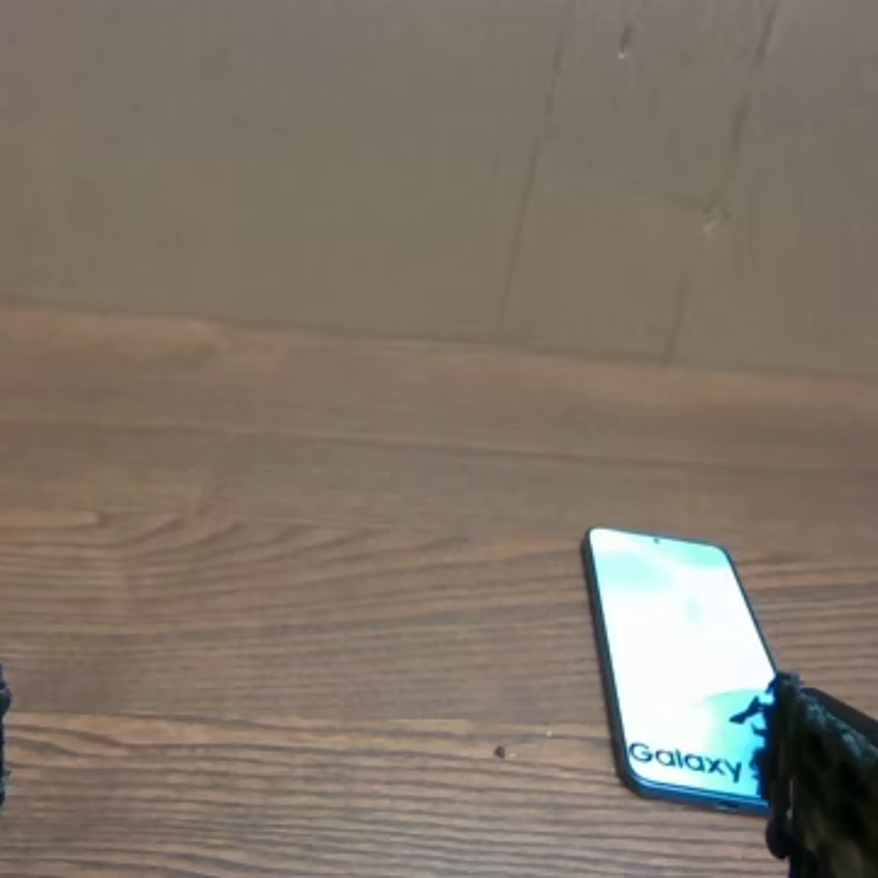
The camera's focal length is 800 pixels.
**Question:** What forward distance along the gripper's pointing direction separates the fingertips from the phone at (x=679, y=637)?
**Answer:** 0.207 m

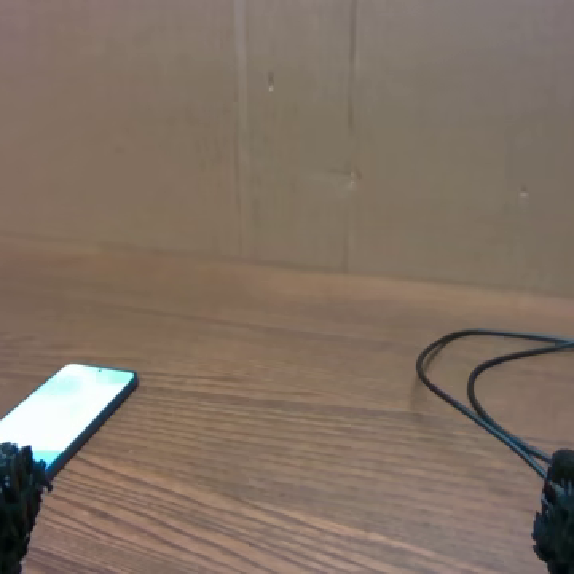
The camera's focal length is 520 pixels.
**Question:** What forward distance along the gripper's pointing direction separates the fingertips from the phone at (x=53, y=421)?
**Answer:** 0.239 m

